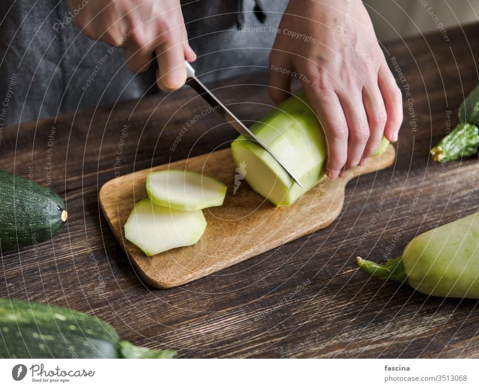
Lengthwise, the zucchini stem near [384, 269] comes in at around 4.0 cm.
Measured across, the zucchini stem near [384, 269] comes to 1.6 cm.
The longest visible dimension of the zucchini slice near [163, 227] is 7.1 cm.
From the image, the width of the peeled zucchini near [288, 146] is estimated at 7.8 cm.
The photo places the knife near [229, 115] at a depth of 73.9 cm.
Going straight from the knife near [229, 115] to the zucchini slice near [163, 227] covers 12.0 cm.
